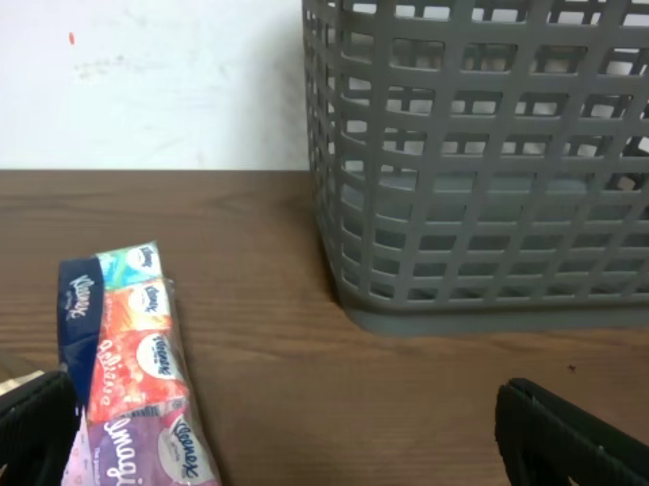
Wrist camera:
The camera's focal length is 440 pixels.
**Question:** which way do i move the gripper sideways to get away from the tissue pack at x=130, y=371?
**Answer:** right

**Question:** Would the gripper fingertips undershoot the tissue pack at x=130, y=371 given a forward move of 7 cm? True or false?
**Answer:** true

